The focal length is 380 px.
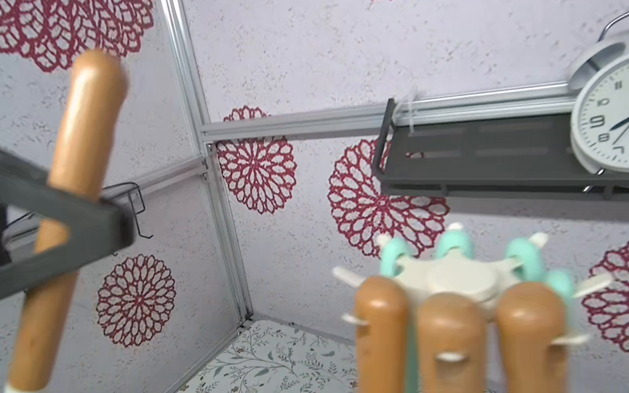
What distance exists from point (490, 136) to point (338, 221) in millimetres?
300

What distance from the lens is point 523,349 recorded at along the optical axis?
12.4 cm

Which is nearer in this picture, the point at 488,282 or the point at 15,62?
the point at 488,282

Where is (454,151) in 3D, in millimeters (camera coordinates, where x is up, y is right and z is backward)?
(50, 176, -516)

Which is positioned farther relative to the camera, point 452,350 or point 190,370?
point 190,370

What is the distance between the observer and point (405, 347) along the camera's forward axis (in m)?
0.15

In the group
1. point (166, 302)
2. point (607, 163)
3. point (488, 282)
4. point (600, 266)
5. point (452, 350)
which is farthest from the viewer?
point (166, 302)

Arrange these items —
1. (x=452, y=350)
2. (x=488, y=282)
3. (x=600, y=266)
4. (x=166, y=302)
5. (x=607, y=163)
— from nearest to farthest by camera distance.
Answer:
(x=452, y=350) → (x=488, y=282) → (x=607, y=163) → (x=600, y=266) → (x=166, y=302)

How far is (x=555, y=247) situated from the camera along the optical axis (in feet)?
1.80

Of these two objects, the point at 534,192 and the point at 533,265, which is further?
the point at 534,192

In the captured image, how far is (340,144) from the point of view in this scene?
67.0 centimetres

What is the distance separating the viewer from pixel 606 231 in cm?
51.7

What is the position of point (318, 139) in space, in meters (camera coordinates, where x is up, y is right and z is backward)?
(0.091, 0.003, -0.687)

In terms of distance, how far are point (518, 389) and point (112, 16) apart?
2.515ft

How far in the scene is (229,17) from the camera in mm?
704

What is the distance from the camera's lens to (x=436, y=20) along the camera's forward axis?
21.20 inches

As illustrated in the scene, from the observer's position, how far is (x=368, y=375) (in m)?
0.15

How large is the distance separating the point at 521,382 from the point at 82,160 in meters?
0.16

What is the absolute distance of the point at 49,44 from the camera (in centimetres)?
57.4

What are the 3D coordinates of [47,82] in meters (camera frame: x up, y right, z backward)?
(0.165, -0.418, -0.569)

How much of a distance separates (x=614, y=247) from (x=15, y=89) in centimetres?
84.9

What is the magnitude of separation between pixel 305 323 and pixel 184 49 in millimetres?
603

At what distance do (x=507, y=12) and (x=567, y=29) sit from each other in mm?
66
